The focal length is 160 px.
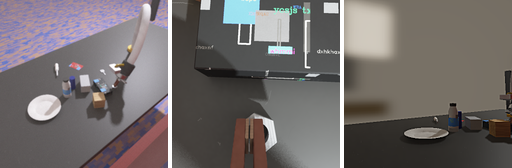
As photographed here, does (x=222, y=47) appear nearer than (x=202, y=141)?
Yes

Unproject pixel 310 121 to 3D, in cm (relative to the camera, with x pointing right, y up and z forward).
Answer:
(4.3, -3.0, 12.9)

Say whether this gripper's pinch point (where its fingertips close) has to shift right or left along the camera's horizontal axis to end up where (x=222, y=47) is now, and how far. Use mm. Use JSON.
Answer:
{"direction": "left", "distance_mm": 17}

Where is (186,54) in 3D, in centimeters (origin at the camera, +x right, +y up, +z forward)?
(-5.9, 2.5, 13.8)

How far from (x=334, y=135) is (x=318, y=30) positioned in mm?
80

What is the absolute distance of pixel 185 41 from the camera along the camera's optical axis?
139 millimetres

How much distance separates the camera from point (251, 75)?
0.121 meters

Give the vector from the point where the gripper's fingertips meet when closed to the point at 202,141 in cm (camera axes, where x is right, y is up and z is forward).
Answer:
(-3.8, -1.8, 2.1)

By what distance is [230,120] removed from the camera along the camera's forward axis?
0.130 meters

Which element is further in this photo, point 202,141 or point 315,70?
point 202,141

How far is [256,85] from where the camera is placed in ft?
0.437

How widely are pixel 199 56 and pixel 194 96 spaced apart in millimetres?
42

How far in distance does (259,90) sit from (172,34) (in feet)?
0.294

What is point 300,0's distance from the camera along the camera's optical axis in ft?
0.357

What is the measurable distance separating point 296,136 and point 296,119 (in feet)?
0.041

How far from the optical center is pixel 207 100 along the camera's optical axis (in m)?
0.132

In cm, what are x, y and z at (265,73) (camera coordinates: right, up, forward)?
(0.6, 0.7, 11.1)

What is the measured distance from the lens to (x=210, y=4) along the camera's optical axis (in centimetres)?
11.0

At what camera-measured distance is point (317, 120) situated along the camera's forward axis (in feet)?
0.423

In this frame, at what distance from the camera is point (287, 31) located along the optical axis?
106 mm

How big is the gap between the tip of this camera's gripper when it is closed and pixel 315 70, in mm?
55

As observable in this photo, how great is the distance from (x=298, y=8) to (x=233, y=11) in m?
0.043

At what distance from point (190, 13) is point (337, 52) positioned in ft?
0.402
